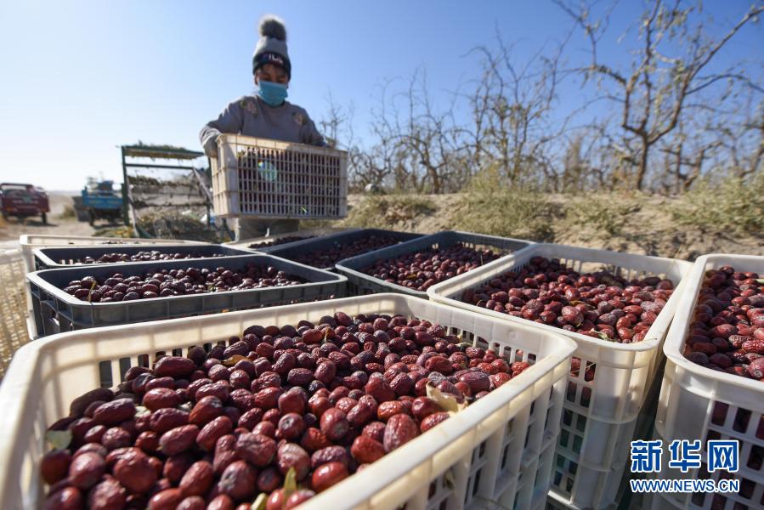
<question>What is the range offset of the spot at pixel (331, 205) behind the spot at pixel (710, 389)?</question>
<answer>1.27 m</answer>
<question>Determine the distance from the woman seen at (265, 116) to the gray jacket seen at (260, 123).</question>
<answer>0.05 m</answer>
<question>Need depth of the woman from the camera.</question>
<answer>1.96 m</answer>
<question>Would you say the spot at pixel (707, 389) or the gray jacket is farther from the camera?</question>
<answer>the gray jacket</answer>
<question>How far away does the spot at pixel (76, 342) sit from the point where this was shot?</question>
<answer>0.72 m</answer>
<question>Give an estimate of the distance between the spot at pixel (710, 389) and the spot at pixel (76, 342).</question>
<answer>0.99 m</answer>
